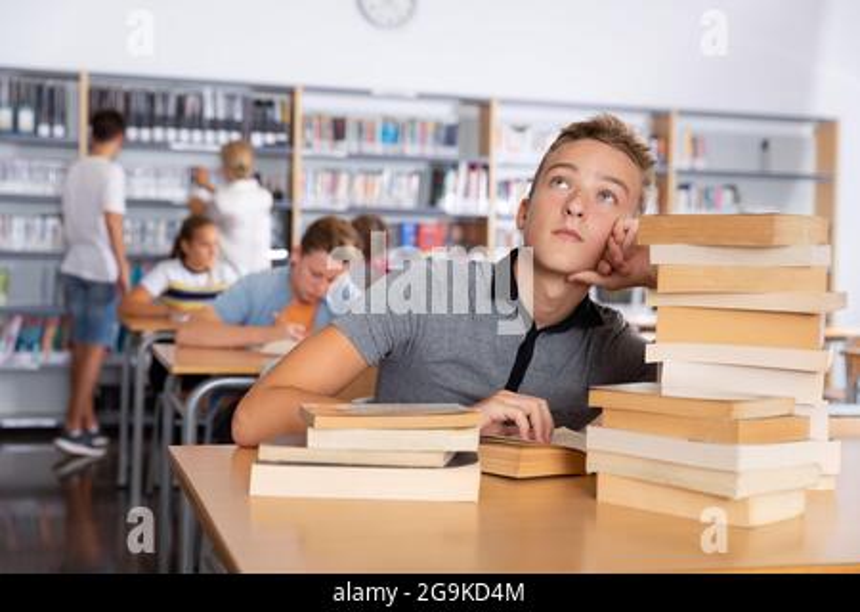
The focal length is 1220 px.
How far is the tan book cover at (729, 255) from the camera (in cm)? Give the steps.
Edges: (649, 255), (831, 255)
True span ≈ 20.5 cm
Apparent span = 831 − 649 = 182 px
Distance = focal length × true span ÷ apparent span = 1220 × 20.5 ÷ 182 = 137.4 cm
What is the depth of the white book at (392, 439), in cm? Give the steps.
Edges: (306, 439), (479, 440)
True span ≈ 19.4 cm
Apparent span = √((479 − 306)² + (440 − 439)²) = 173 px
Distance = focal length × true span ÷ apparent span = 1220 × 19.4 ÷ 173 = 136.8 cm
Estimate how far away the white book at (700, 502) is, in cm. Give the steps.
Edges: (596, 494), (804, 511)
True span ≈ 23.0 cm
Apparent span = √((804 − 596)² + (511 − 494)²) = 209 px
Distance = focal length × true span ÷ apparent span = 1220 × 23.0 ÷ 209 = 134.3 cm
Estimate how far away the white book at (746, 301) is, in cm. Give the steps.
Edges: (648, 302), (846, 302)
True span ≈ 22.4 cm
Apparent span = 846 − 648 = 198 px
Distance = focal length × true span ÷ apparent span = 1220 × 22.4 ÷ 198 = 138.0 cm
